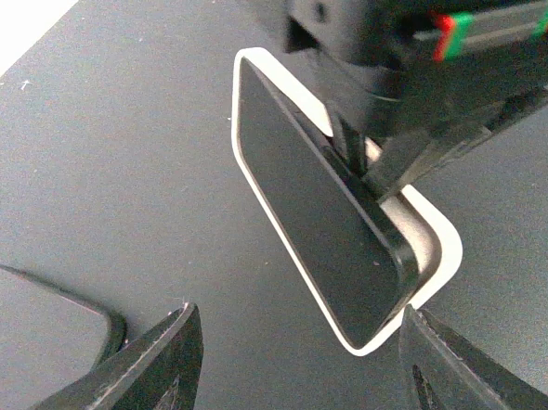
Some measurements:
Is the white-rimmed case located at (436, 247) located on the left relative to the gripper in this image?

no

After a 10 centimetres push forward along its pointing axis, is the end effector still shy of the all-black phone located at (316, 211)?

no

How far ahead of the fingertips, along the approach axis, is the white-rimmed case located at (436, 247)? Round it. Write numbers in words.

four centimetres

